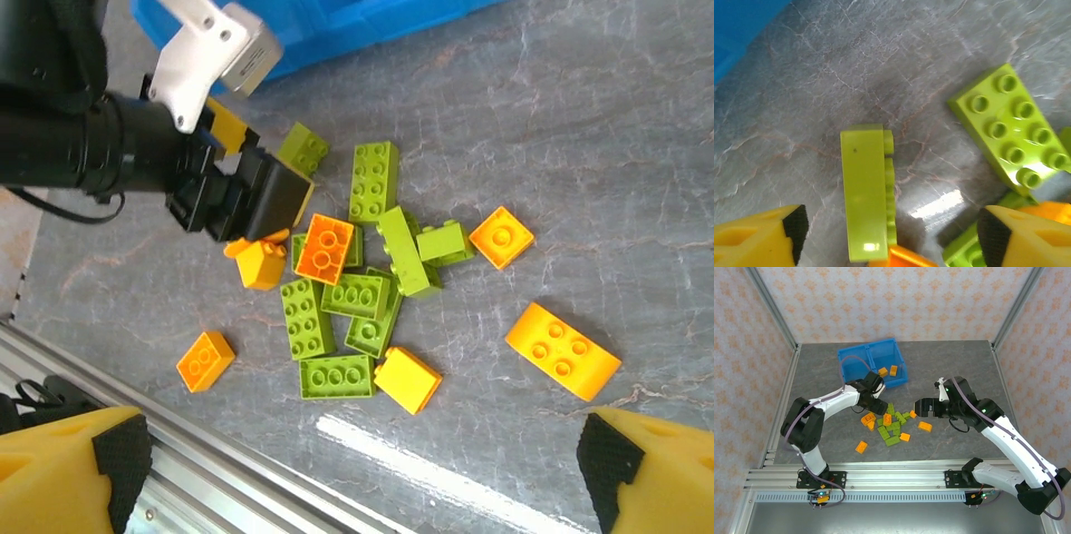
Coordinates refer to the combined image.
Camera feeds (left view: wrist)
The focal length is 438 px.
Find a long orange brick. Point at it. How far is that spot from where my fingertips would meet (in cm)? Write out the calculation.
Where the fingertips would meet: at (363, 426), depth: about 9.3 cm
Long orange brick: at (561, 351), depth: about 26.5 cm
Ahead = object depth - fingertip depth = 26.5 - 9.3 = 17.2 cm
Right of the fingertips: about 12.2 cm
Down from the fingertips: about 1.8 cm
Straight-line distance = sqrt(ahead^2 + right^2 + down^2) = sqrt(17.2^2 + 12.2^2 + 1.8^2) = 21.2 cm
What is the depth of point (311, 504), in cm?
35.1
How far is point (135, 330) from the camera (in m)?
0.476
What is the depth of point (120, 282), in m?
0.499
